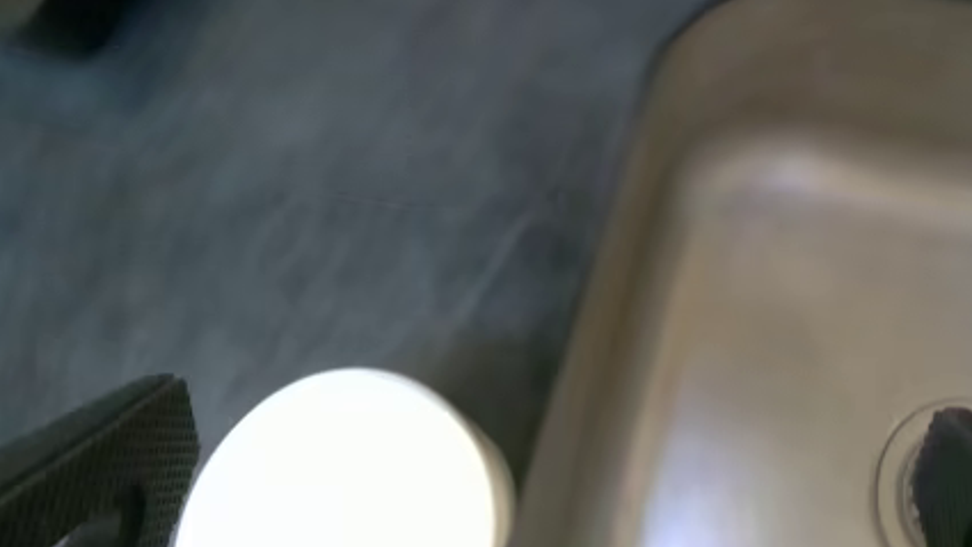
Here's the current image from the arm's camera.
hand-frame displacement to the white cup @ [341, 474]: 0.055 meters left; 0.081 meters down; 0.060 meters forward
